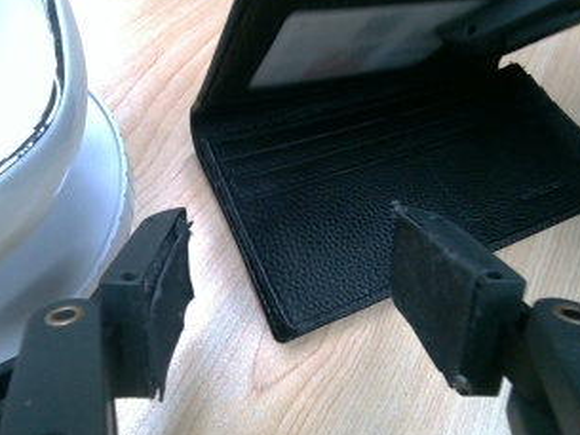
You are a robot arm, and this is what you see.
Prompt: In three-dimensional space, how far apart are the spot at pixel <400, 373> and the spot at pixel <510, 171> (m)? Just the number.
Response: 0.107

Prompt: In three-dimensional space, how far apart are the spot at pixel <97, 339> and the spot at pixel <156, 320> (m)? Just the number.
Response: 0.015

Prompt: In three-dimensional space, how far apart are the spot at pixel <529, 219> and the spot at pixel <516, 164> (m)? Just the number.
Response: 0.028

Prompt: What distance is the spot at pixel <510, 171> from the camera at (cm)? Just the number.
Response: 19.8

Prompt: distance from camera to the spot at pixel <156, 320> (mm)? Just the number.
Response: 74

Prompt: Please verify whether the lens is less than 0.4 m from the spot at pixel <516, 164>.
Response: yes

